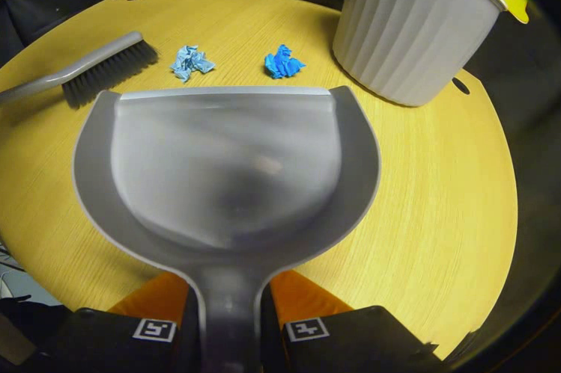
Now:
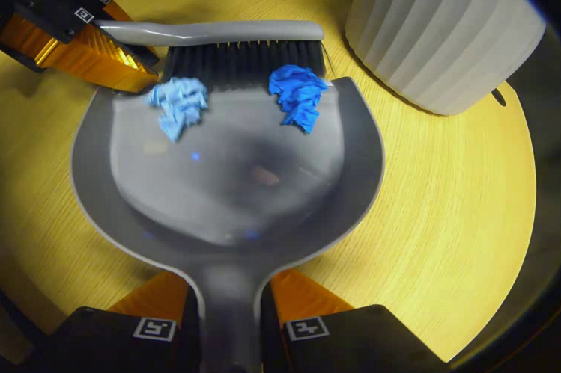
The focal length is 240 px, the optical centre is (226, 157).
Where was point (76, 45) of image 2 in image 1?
moved
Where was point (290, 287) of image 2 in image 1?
on the gripper
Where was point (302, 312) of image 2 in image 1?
on the gripper
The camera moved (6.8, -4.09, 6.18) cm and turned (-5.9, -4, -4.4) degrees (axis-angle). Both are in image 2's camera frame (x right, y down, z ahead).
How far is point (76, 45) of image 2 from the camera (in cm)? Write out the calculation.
In image 1: it moved, so can't triangulate
Estimated depth ≈ 11.9 cm
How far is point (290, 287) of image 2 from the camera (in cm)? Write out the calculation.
In image 1: it moves with the camera, so can't triangulate
Estimated depth ≈ 10.0 cm
